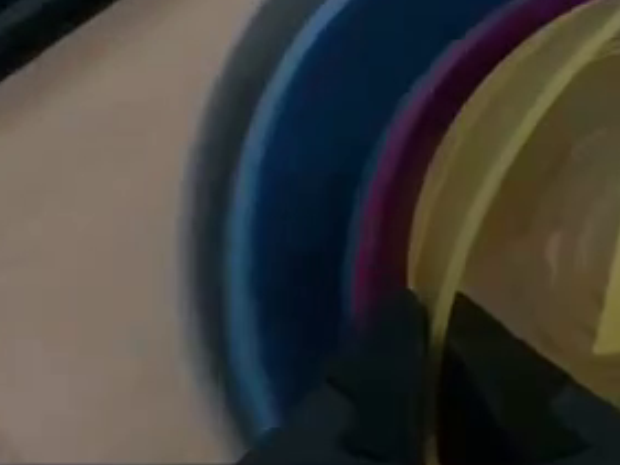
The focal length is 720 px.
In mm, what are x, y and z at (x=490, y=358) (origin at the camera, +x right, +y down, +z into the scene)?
(20, 14, 79)

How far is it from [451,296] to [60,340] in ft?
0.520

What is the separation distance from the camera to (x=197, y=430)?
0.215 metres

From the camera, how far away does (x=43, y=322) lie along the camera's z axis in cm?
22.4

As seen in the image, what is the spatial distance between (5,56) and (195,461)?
5.53 inches

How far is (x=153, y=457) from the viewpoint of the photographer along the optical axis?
21.4 cm

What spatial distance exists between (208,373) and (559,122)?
0.130 metres

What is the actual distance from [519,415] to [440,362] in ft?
0.064

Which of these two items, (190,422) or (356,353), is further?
(190,422)

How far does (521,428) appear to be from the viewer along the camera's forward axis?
0.212 feet

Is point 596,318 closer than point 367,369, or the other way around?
point 367,369

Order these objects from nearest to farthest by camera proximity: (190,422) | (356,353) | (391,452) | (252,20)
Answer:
(391,452), (356,353), (190,422), (252,20)

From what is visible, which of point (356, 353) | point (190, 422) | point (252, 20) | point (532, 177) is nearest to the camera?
point (356, 353)

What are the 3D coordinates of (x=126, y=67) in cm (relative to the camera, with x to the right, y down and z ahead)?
(-6.0, -5.5, 23.9)

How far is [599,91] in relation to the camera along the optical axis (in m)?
0.137

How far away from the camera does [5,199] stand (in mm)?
232

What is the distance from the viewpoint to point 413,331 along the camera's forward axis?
0.289 feet

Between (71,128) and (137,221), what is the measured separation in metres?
0.039

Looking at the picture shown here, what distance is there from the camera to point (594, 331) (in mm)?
146

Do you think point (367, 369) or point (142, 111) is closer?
point (367, 369)

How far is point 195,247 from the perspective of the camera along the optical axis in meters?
0.226

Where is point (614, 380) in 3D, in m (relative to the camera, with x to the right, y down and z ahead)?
(0.065, 0.031, 0.148)

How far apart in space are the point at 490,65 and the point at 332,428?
105 mm
